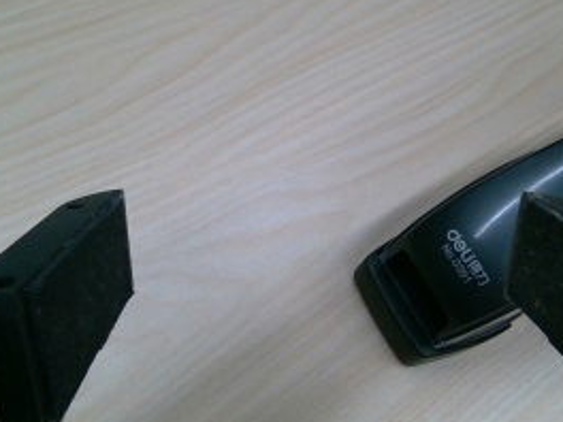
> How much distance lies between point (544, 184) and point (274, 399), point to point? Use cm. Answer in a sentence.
Measured in 3D, the distance from point (544, 184) to point (274, 399) is 12.8 centimetres.
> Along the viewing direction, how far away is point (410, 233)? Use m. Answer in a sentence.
The z-distance from the camera to point (410, 233) is 0.174 metres.
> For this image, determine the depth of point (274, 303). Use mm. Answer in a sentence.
In camera coordinates, point (274, 303) has a depth of 187 millimetres.
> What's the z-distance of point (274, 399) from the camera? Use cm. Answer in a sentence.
Relative to the camera, point (274, 399) sits at a depth of 17.0 centimetres.
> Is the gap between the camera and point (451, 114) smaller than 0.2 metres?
no
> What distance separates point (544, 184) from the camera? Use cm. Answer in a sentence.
Measured from the camera, point (544, 184) is 17.0 centimetres away.
